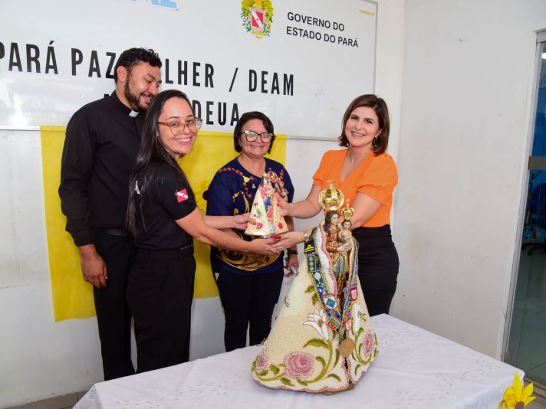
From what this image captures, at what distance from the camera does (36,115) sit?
2001 mm

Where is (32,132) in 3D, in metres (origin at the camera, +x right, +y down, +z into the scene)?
(-1.23, -0.37, 2.00)

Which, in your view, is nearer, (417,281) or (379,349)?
(379,349)

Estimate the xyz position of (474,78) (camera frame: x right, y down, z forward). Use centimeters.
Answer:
(135, -85, 271)

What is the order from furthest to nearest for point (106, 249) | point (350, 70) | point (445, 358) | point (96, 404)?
point (350, 70)
point (106, 249)
point (445, 358)
point (96, 404)

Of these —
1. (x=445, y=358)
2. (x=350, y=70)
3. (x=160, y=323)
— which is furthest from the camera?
(x=350, y=70)

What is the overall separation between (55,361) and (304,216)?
1.60 metres

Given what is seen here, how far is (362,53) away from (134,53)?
5.93ft

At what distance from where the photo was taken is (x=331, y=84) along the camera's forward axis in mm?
2900

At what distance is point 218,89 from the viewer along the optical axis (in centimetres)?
245

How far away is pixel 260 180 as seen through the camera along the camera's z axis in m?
2.11

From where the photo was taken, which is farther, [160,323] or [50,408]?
[50,408]

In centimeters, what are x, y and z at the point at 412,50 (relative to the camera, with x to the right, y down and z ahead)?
(108, -120, 313)

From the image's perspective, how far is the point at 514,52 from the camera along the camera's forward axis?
2.48m

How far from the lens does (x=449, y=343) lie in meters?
1.47

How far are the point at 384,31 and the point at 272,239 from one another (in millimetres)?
2238

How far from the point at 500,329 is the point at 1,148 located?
3122 mm

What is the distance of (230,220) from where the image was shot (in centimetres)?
187

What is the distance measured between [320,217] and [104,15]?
6.23ft

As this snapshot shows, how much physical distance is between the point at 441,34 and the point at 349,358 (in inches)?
103

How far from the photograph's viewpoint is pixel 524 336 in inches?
103

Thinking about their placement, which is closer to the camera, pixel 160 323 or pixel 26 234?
pixel 160 323

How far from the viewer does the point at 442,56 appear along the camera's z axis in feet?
9.50
